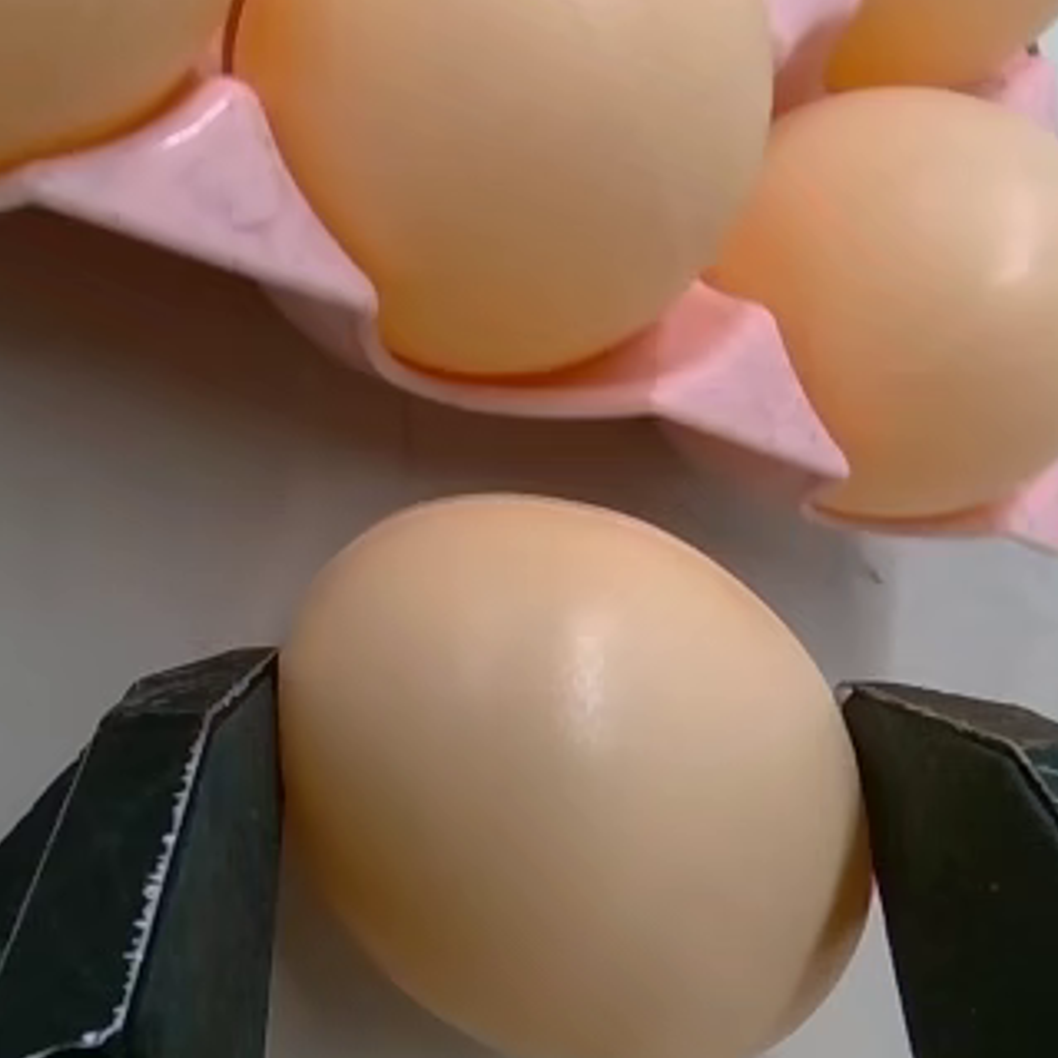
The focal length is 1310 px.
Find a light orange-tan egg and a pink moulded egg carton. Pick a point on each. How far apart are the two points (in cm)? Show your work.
Light orange-tan egg: pixel (936, 253), depth ≈ 10.9 cm
Pink moulded egg carton: pixel (200, 187), depth ≈ 7.8 cm
Difference in the image plane ≈ 5.5 cm
Depth difference = 10.9 − 7.8 = 3.1 cm
Total distance = √(difference in the image plane² + depth difference²) = √(5.5² + 3.1²) = 6.3 cm
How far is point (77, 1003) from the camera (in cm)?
6.1
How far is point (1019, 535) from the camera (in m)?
0.13
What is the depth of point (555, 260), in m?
0.09
